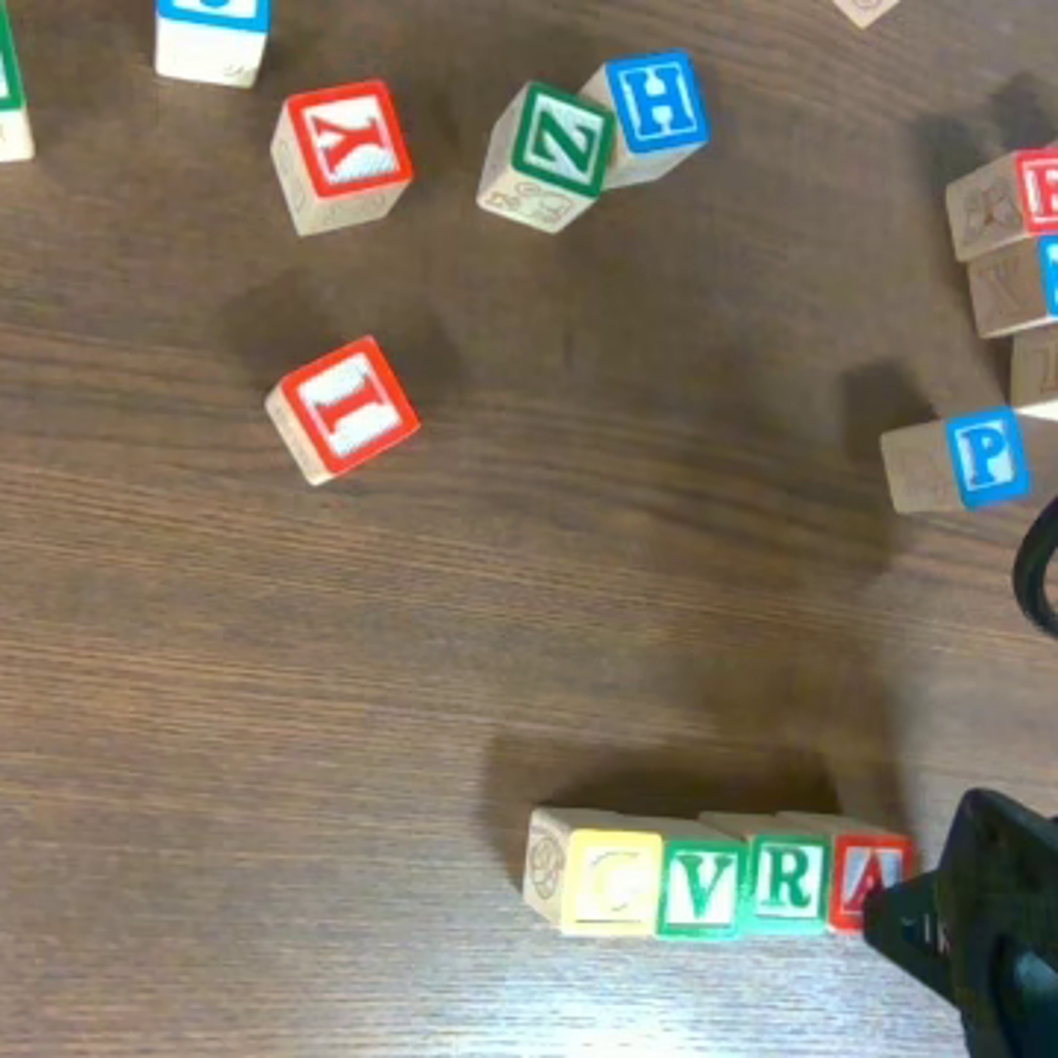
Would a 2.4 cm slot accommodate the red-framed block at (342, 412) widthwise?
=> No.
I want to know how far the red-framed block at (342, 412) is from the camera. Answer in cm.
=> 26.4
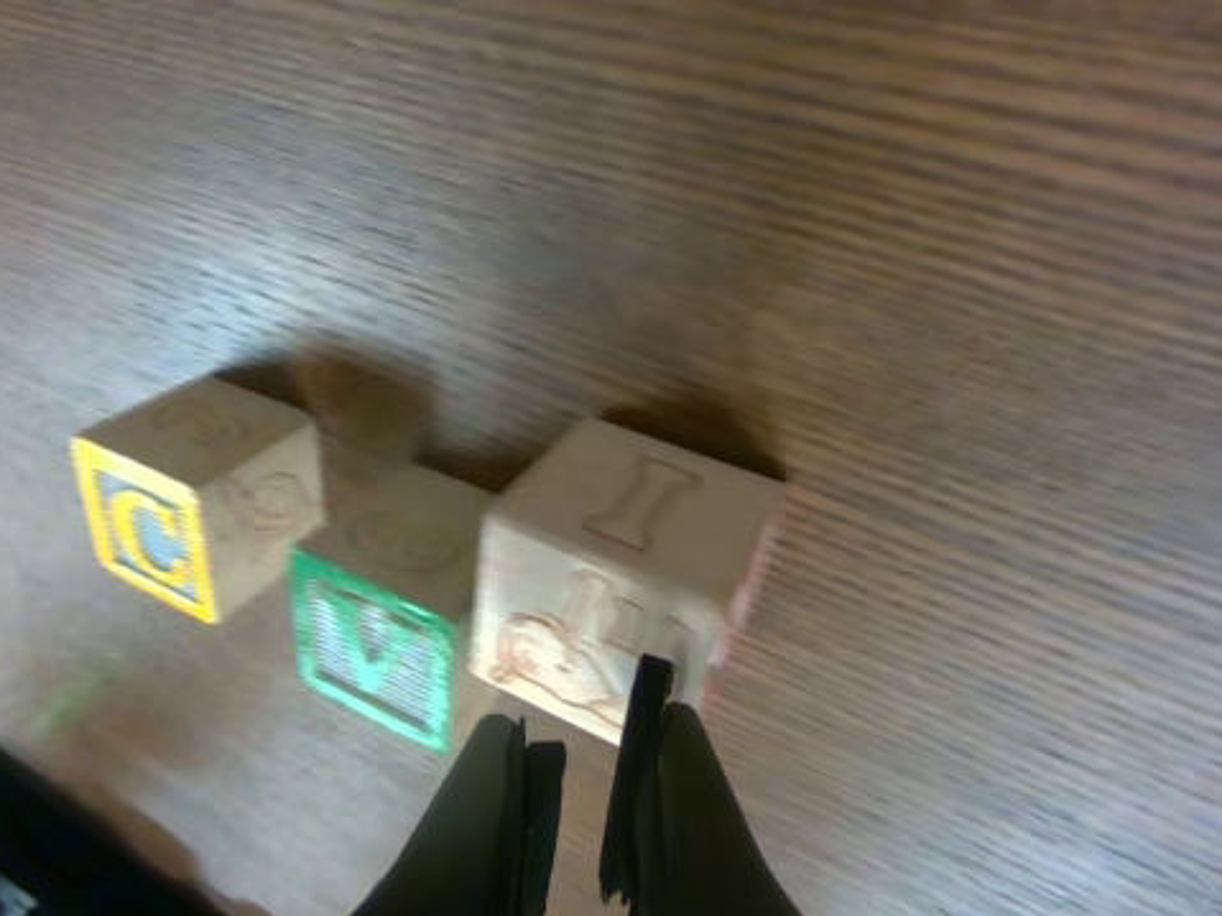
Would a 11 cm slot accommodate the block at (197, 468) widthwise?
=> Yes.
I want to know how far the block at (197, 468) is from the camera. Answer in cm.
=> 13.7
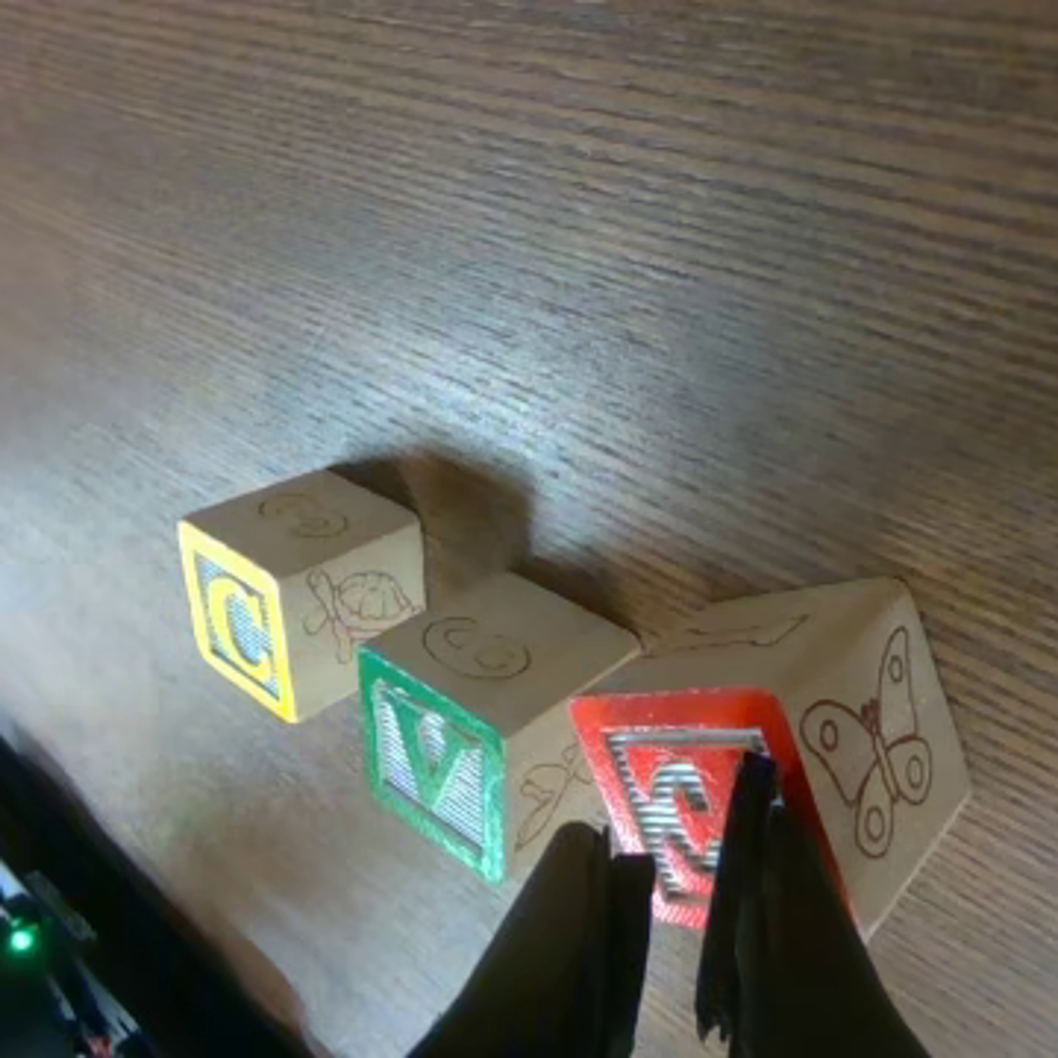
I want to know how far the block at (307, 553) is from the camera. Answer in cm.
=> 15.5
